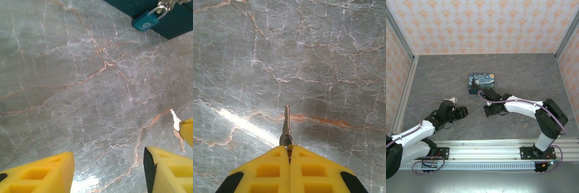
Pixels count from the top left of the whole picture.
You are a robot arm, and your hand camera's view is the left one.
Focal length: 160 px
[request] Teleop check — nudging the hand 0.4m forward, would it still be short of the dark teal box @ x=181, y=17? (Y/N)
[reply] N
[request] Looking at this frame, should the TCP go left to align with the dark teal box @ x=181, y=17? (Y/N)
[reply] N
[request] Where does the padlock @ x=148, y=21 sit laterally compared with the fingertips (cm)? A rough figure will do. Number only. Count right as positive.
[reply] 5
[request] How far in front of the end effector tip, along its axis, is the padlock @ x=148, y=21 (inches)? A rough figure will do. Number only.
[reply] 6
